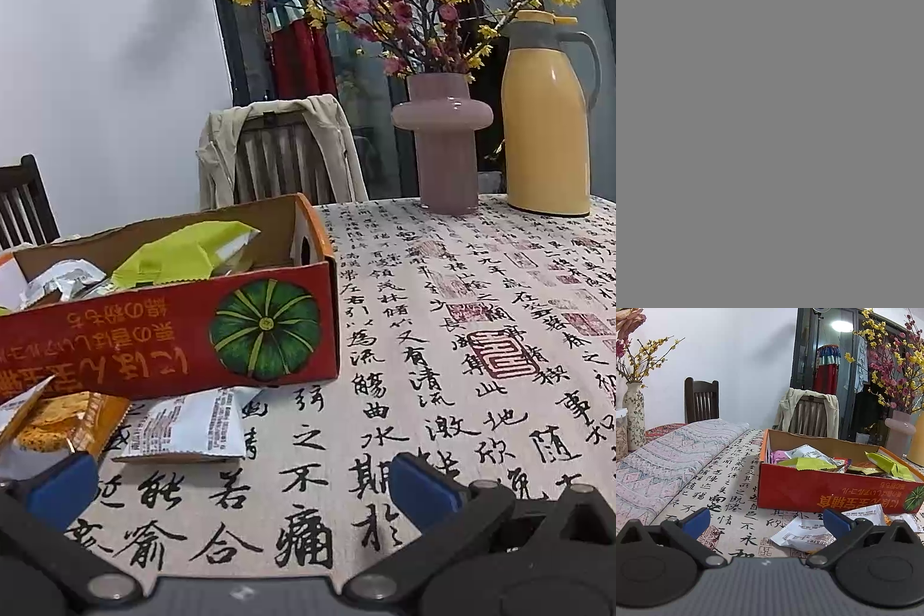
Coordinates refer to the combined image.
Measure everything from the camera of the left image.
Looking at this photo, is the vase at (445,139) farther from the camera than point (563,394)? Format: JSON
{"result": true}
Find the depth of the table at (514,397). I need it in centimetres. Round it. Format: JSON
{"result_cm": 22}
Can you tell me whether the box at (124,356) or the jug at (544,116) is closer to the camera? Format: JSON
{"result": "box"}
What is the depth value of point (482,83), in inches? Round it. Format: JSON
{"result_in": 109}
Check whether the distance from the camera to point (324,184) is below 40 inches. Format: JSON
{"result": false}
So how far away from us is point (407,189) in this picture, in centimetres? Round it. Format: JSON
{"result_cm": 214}
